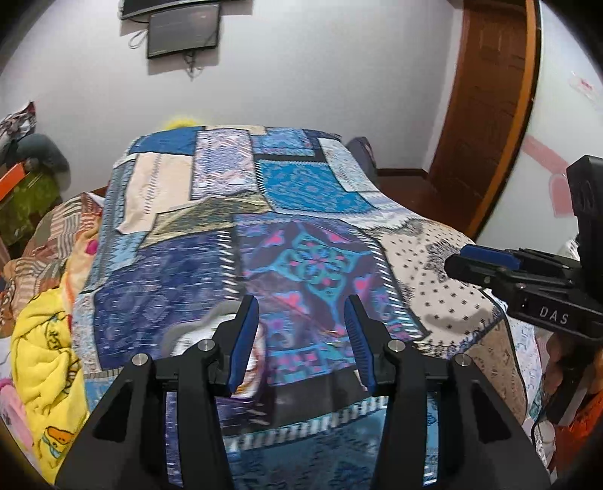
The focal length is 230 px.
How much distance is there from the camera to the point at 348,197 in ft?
1.902

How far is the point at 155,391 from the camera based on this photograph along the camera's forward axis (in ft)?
0.176

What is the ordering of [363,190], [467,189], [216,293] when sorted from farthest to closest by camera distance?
[467,189]
[363,190]
[216,293]

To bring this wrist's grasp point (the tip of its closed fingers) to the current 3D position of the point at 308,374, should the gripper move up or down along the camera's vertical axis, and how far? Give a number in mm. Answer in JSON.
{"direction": "down", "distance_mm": 92}

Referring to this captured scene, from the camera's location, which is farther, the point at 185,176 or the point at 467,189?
the point at 467,189

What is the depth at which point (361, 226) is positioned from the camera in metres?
0.402

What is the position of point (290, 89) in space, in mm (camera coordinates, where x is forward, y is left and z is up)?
(1190, 76, 933)

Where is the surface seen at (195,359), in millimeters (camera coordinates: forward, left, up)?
(67, 37, -40)

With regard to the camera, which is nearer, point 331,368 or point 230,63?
point 331,368

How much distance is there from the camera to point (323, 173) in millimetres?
648

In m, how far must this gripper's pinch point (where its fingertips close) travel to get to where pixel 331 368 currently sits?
0.123

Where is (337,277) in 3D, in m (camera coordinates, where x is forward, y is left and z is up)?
(0.278, -0.043, -0.042)

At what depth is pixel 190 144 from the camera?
582 mm

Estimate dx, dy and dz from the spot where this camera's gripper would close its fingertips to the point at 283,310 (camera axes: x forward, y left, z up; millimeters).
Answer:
(117, 21, -40)

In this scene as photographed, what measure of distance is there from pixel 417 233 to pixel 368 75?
4.762 feet

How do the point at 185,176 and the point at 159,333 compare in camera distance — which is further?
the point at 185,176

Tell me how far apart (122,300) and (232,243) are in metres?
0.162

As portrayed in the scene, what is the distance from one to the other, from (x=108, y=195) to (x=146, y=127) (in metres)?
0.940

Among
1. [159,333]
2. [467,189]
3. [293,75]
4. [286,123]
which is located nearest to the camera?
[159,333]

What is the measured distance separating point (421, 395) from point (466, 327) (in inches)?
9.32

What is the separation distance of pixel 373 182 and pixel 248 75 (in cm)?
104.3

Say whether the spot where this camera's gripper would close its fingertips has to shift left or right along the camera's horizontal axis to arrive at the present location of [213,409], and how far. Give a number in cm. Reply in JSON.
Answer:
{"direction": "left", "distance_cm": 2.6}

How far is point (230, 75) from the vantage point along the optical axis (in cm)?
101.0

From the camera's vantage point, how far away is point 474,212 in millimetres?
1502

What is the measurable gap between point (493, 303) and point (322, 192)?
460mm

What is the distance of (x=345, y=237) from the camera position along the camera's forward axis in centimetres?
34.4

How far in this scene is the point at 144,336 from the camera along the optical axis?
18.6cm
